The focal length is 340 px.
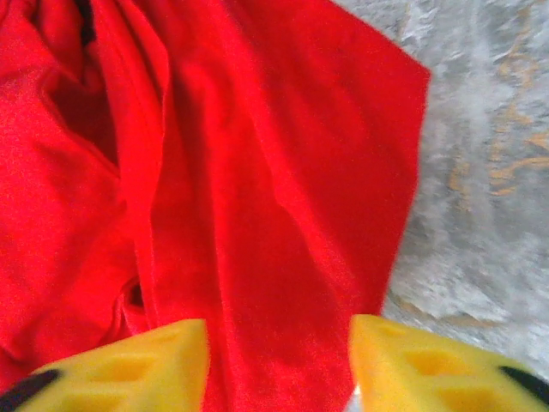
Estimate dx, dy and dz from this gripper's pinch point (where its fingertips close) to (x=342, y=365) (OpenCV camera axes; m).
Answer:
(0.019, 0.013, 0.008)

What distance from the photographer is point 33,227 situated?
116 millimetres

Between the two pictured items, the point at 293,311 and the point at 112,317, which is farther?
the point at 112,317

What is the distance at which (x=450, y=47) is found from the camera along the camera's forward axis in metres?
0.113

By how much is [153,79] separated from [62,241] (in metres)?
0.066

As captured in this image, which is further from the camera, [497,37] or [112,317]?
[112,317]

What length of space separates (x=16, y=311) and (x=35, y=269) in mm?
18

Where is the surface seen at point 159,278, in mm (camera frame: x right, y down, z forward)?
(-39, 24, 113)

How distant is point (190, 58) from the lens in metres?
0.115

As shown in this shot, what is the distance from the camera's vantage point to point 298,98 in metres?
0.107

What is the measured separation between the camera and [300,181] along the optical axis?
0.330 feet

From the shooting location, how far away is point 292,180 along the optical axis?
101mm

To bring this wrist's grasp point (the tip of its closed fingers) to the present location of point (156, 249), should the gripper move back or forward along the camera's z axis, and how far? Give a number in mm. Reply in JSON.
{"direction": "forward", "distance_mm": 20}

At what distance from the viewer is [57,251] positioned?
0.391 feet

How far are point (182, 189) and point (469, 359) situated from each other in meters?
0.096

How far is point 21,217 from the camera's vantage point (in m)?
0.116

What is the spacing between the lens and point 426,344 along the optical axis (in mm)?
72

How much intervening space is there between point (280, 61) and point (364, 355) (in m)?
0.091

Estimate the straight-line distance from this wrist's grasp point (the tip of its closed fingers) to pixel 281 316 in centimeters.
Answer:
1.1

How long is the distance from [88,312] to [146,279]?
0.113 ft

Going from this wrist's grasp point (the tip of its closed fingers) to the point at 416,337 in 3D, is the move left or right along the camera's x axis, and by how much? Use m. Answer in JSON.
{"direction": "right", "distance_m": 0.031}

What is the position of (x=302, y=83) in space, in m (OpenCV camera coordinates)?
(0.009, -0.040, 0.110)

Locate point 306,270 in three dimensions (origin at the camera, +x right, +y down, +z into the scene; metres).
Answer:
(0.010, 0.020, 0.106)

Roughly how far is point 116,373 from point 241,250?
4.9cm
